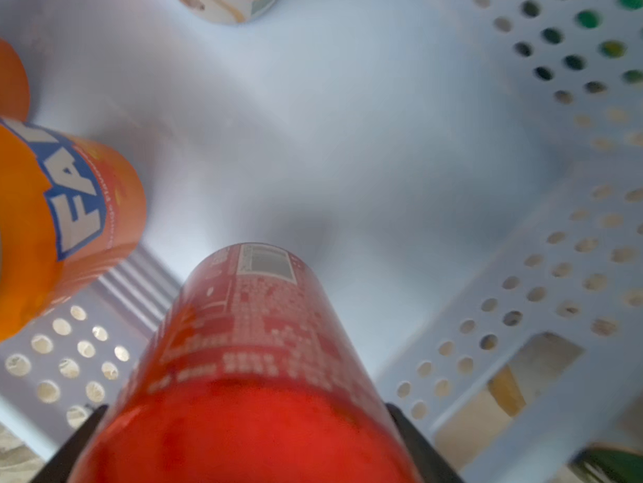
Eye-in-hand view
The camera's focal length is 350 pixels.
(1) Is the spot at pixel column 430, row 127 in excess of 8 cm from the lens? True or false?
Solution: True.
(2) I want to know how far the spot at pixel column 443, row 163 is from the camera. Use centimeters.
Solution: 20.7 cm.
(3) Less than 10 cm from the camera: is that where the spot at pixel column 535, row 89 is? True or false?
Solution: False.
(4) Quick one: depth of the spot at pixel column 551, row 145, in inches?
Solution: 8.6 in.
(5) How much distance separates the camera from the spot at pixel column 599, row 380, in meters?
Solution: 0.152 m.
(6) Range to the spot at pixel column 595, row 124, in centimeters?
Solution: 19.7 cm.
